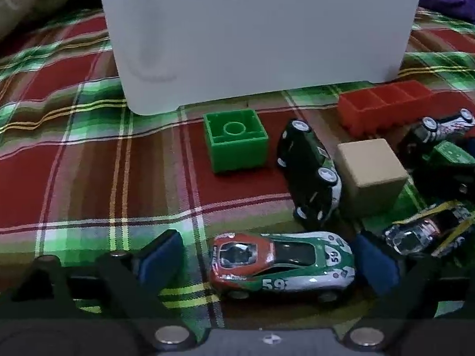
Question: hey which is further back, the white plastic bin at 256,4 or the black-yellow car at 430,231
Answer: The white plastic bin

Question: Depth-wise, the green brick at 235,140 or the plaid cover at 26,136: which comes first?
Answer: The green brick

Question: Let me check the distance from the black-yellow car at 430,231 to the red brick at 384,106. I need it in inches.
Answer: 3.7 inches

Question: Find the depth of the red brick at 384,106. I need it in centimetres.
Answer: 20.2 centimetres

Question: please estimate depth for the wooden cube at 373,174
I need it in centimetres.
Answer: 15.1 centimetres

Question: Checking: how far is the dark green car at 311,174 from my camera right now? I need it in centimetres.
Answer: 15.3 centimetres

